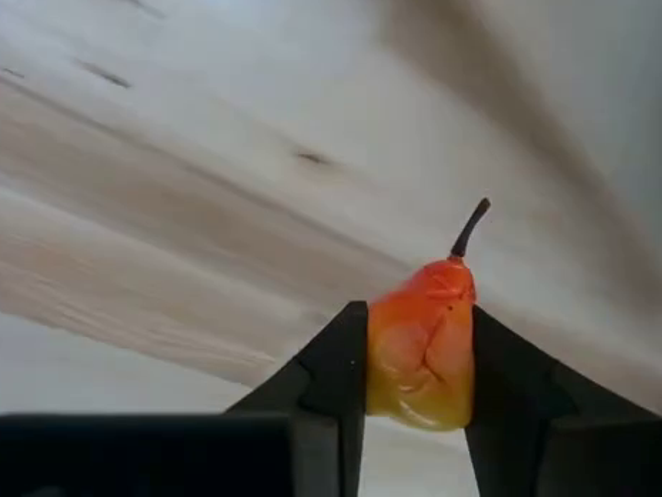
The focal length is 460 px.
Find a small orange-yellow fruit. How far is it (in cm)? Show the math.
Pixel: (420, 344)
Endpoints: (370, 307), (472, 316)
Apparent span = √((472 - 370)² + (316 - 307)²) = 102 px
Real span ≈ 2.1 cm
Distance from the camera = focal length · real span / apparent span = 460 · 2.1 / 102 = 9.5 cm
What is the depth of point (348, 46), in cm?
18.2
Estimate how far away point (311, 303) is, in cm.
20.6
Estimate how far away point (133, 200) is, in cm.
17.3
